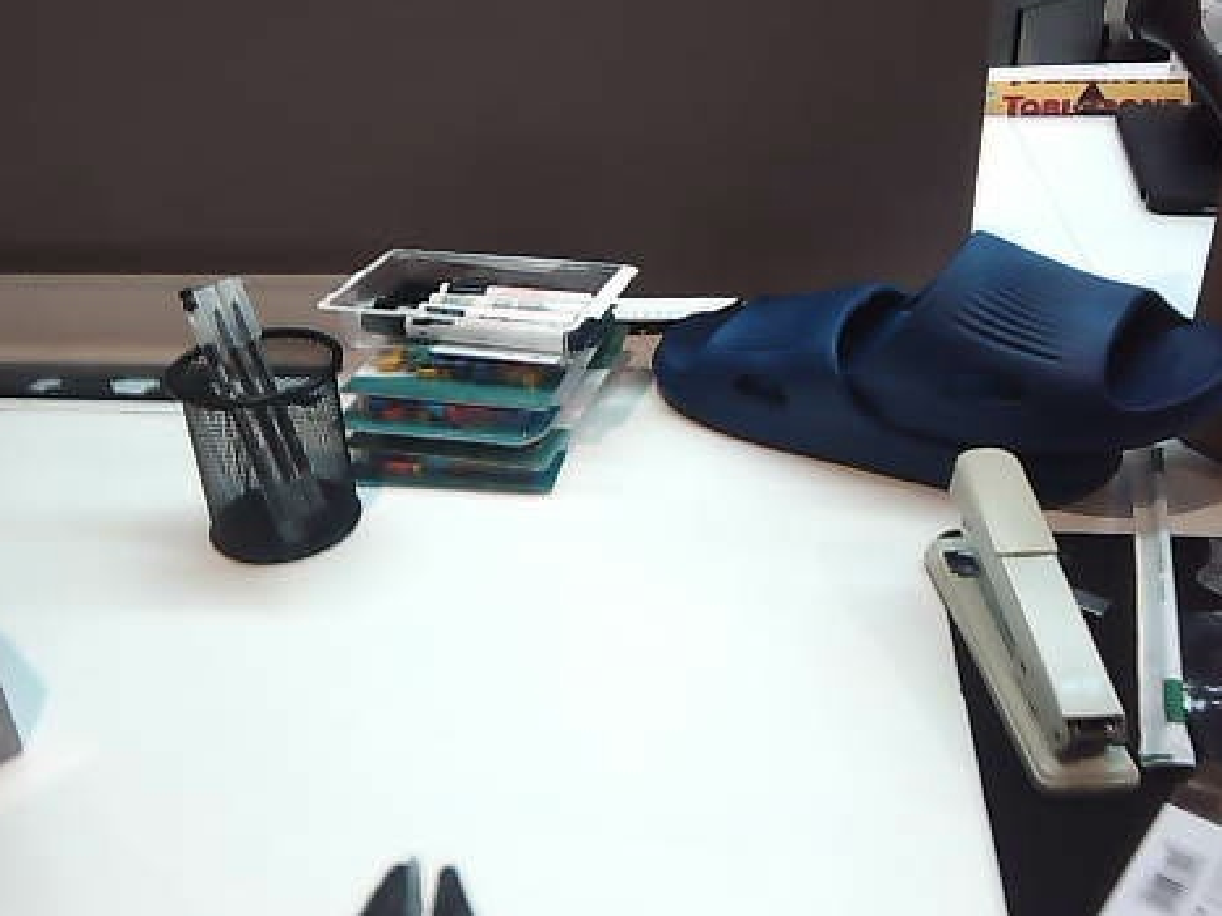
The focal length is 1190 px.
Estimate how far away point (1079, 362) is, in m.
0.58
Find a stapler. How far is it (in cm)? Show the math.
Position in the image: (998, 574)
Edge pixels: (954, 471), (1091, 791)
Size in the image = √((1091 - 954)² + (791 - 471)²) = 348 px
True size ≈ 14.9 cm
Depth = focal length · true size / size in the image = 1190 · 14.9 / 348 = 51.0 cm
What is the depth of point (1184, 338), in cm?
60.4
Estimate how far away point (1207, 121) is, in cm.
109.6
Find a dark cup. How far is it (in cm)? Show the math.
Position in the image: (270, 451)
Edge pixels: (200, 466), (341, 427)
Size in the image = √((341 - 200)² + (466 - 427)²) = 146 px
True size ≈ 7.5 cm
Depth = focal length · true size / size in the image = 1190 · 7.5 / 146 = 61.1 cm
